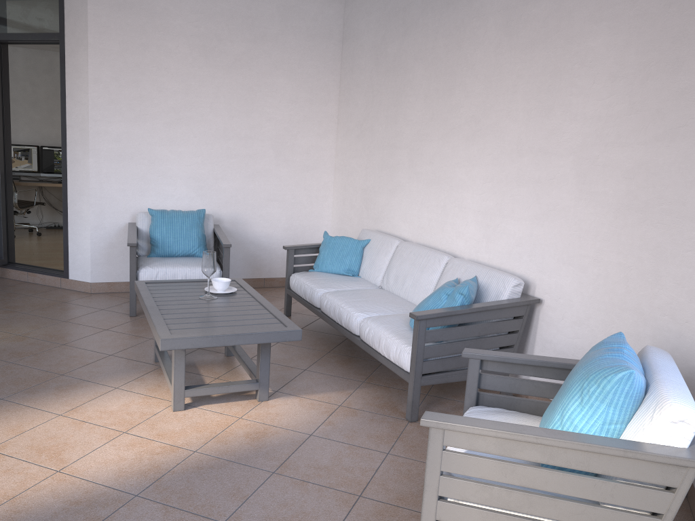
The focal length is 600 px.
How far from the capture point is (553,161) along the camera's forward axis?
11.0 feet

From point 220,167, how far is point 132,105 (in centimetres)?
93

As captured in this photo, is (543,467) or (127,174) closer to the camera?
(543,467)

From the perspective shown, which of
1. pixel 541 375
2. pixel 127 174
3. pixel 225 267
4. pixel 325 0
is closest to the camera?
pixel 541 375

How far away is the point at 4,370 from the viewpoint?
11.6ft

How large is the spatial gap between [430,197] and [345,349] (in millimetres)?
1286

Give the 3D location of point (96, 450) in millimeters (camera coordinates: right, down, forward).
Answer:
(-1130, 855, 2713)

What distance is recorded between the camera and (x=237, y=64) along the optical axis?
5.53 metres

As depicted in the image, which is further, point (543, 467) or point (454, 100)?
point (454, 100)

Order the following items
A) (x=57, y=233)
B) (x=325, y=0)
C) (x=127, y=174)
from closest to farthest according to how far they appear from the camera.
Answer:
(x=127, y=174), (x=325, y=0), (x=57, y=233)

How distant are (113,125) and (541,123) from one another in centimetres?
362

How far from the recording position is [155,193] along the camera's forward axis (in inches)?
215

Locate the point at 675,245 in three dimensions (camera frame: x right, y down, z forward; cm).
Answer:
(145, -6, 267)

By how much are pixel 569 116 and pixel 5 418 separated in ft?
10.7

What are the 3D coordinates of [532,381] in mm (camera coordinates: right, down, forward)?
(764, 500, 2486)

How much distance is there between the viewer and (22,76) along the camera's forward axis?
9.00 meters

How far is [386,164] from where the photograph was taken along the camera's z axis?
16.7 feet

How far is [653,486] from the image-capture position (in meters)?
1.71

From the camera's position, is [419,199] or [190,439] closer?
[190,439]

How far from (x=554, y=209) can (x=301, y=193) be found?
3.16 m

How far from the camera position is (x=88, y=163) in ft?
17.0

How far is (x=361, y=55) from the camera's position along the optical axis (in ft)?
18.1

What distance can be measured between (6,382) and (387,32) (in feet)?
12.6
